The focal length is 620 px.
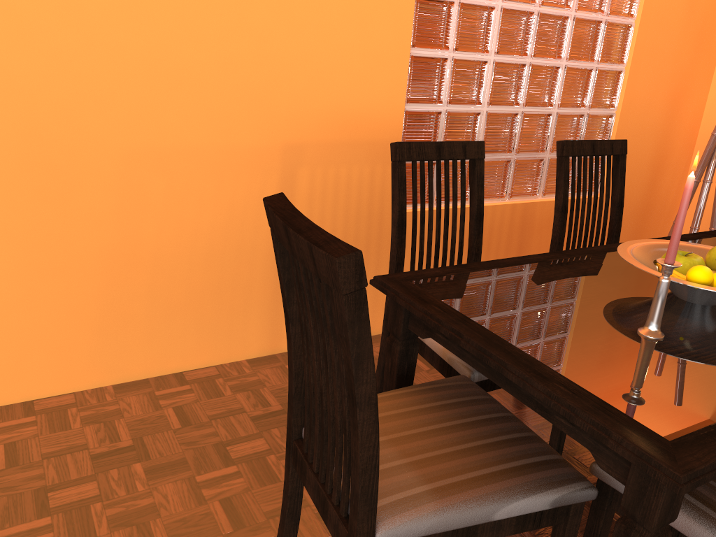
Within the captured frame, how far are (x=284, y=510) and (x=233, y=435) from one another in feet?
1.90

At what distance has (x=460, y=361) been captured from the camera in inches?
51.9

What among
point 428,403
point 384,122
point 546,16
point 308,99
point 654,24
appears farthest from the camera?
point 654,24

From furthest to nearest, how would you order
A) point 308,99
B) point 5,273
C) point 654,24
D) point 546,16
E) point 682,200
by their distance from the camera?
point 654,24 > point 546,16 > point 308,99 > point 5,273 > point 682,200

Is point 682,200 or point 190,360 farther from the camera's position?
point 190,360

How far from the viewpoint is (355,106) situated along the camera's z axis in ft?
6.43

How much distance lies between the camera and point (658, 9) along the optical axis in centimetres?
249

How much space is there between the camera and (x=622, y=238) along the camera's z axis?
2.88 metres

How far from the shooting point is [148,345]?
6.16 ft

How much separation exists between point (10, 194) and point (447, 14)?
1413 millimetres

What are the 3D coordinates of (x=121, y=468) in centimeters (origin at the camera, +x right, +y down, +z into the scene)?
(-58, 49, 151)

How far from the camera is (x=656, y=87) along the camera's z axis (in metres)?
2.65

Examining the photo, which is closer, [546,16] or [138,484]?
[138,484]

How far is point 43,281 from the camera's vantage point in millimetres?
1666

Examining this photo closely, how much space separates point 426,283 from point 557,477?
44cm

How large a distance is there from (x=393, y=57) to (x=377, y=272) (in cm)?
73

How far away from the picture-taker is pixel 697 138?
2.91 meters

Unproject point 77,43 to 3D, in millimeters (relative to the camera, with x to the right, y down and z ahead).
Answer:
(-688, -553, 1520)

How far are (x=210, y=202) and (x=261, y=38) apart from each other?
0.49 m

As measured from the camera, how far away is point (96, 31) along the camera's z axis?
1.53m

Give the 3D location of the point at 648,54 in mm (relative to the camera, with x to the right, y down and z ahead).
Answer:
(1196, -883, 2554)

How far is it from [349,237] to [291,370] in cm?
113
